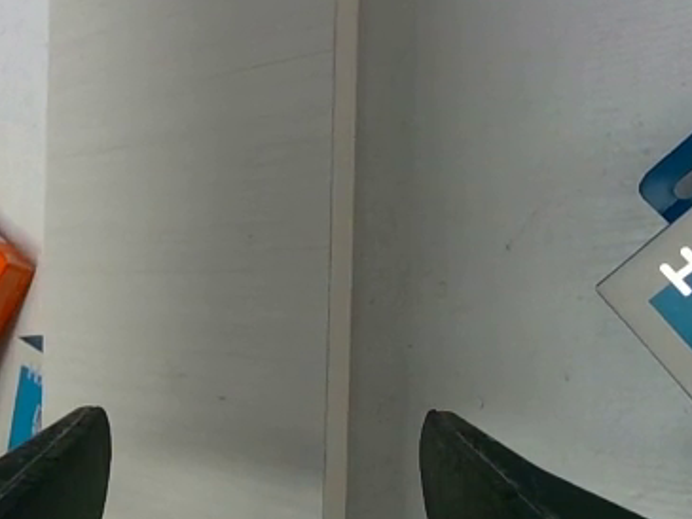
> How far is the spot at pixel <237, 504> located from the spot at pixel <454, 50> (inches)? Just the number.
8.8
> The spot at pixel <256, 25> vs the spot at pixel <35, 379>: is the first one nearer the camera? True or false?
True.
> The spot at pixel <383, 178> is how far from the camera (inches)? Just the number.
14.2
